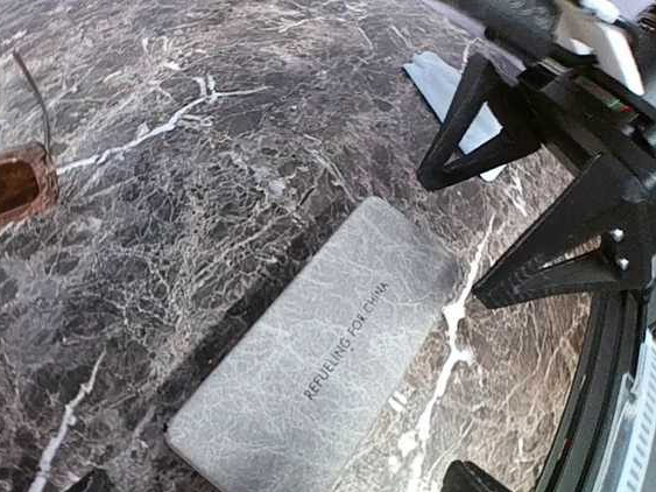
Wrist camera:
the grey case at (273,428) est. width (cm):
6.3
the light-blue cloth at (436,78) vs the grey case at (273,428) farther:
light-blue cloth
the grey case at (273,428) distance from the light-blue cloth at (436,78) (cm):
34.3
